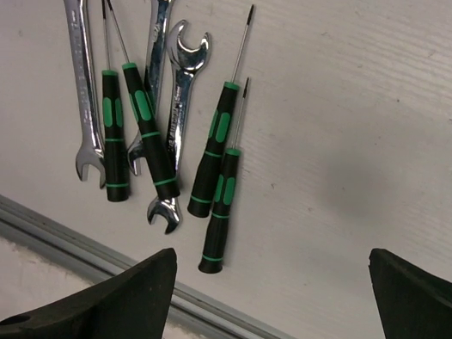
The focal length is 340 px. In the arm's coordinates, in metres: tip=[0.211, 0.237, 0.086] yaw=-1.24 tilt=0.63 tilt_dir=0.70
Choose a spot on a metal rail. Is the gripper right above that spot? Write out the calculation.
Metal rail: pixel (253, 324)
Spot straight below the gripper: (307, 204)
Offset right in the image ≈ -0.044 m
Offset up in the image ≈ -0.107 m
Image right, in the arm's axes = (cos(yaw), sin(yaw)) = (cos(-1.24), sin(-1.24)) = (0.325, -0.946)
Image up, in the arm's axes = (-sin(yaw), cos(yaw)) = (0.946, 0.325)
Move = offset right * image right + offset up * image up = -0.044 * (0.325, -0.946) + (-0.107) * (0.946, 0.325) = (-0.116, 0.007) m
Goal = tip + move = (0.211, 0.237) + (-0.116, 0.007) = (0.095, 0.244) m
Distance to move = sqrt((-0.116)^2 + 0.007^2) = 0.116 m
Lined up (within 0.02 m)? 0.116 >= 0.02, so no
